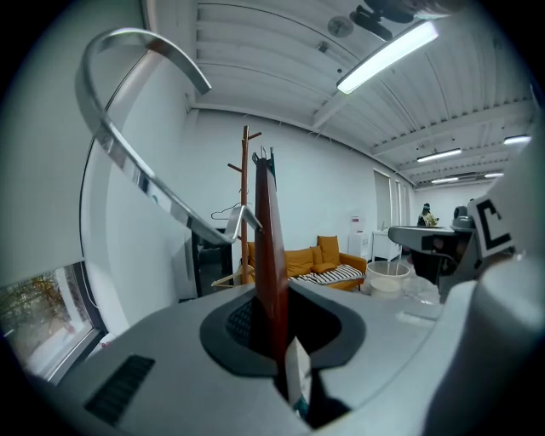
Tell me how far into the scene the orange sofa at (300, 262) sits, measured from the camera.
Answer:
172 cm
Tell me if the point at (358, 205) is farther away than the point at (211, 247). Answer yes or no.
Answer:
Yes
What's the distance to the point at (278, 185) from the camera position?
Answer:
187 cm
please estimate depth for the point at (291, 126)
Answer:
201 cm
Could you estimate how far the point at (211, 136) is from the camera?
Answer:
155 cm
